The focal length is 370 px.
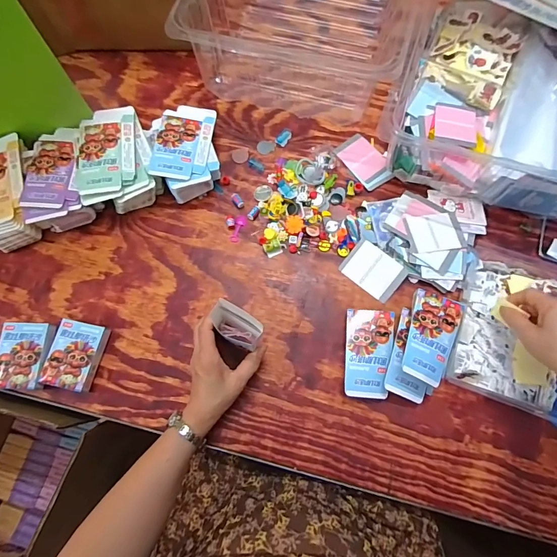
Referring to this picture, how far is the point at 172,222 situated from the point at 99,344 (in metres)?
0.219

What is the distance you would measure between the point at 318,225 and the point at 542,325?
0.326 meters

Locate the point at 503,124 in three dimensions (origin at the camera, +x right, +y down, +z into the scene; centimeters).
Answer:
(35.7, -24.4, 58.5)

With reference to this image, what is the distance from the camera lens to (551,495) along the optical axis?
476 mm

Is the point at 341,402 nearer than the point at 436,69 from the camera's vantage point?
Yes

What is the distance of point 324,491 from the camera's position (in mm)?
494

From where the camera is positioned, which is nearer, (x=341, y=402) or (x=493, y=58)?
(x=341, y=402)

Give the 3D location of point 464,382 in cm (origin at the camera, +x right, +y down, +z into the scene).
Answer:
(25.6, 14.3, 50.7)

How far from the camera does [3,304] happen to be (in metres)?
0.565

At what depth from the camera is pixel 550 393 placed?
48.2cm

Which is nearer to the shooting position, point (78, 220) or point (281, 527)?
point (281, 527)

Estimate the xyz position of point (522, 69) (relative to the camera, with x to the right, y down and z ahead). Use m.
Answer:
(0.388, -0.331, 0.585)

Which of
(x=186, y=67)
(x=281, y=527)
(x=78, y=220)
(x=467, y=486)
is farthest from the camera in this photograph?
(x=186, y=67)

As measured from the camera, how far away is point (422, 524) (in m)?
0.498

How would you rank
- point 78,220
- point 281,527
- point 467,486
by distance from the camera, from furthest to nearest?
point 78,220
point 467,486
point 281,527

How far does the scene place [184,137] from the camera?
594 mm

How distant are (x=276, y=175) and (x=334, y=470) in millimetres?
455

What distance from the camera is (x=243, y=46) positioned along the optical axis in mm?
542

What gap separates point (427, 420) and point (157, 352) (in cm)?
39.7

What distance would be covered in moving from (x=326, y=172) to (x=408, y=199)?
0.143 meters

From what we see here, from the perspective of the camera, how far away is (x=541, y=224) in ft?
1.957

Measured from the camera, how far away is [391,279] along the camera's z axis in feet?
1.846

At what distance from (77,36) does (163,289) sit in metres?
0.525
